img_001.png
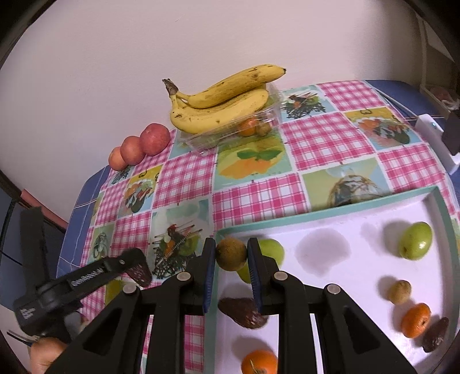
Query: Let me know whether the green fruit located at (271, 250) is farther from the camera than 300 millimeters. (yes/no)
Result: no
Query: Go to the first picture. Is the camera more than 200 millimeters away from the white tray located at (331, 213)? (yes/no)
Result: no
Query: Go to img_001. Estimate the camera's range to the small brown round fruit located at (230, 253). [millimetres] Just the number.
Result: 116
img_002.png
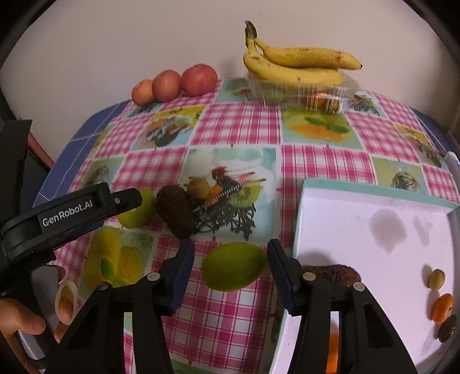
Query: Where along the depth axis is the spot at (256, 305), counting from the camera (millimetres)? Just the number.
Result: 130
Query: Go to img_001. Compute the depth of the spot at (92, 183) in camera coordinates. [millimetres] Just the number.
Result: 551
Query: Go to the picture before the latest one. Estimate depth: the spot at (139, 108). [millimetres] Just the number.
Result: 391
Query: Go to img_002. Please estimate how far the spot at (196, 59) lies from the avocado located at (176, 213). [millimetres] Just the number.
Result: 393
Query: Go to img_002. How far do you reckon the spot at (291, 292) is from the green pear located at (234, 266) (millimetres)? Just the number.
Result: 59
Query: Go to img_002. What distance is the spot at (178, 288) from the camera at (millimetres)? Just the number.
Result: 73
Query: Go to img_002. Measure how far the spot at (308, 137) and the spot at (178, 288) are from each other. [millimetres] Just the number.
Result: 222
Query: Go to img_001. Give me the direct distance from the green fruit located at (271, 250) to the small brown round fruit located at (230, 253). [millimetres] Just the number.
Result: 56
